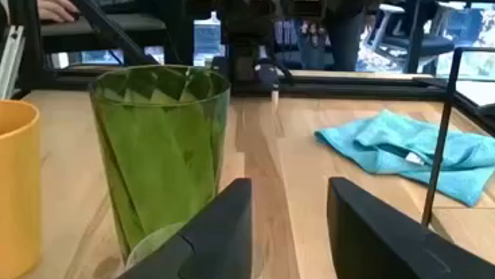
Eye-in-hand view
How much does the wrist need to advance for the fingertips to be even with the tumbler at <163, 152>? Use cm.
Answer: Something like 14.1 centimeters.
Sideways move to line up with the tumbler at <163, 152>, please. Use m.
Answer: Should be 0.064 meters to the left.
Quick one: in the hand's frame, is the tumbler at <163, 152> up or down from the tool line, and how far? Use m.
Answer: Shift 0.054 meters down.
